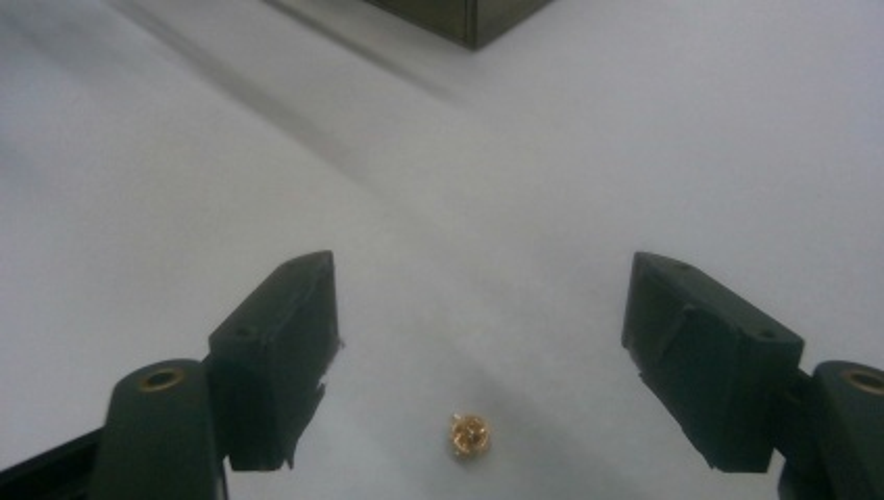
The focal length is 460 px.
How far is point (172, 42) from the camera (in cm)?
27.8
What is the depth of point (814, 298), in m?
0.165
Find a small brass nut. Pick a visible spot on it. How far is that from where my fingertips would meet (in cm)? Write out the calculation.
Where the fingertips would meet: pixel (477, 276), depth: about 11.2 cm
Small brass nut: pixel (470, 436), depth: about 13.8 cm
Forward = object depth - fingertip depth = 13.8 - 11.2 = 2.6 cm
Right of the fingertips: about 0.0 cm
Down from the fingertips: about 5.0 cm
Total distance = sqrt(forward^2 + right^2 + down^2) = sqrt(2.6^2 + 0.0^2 + 5.0^2) = 5.6 cm
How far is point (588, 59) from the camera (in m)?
0.254
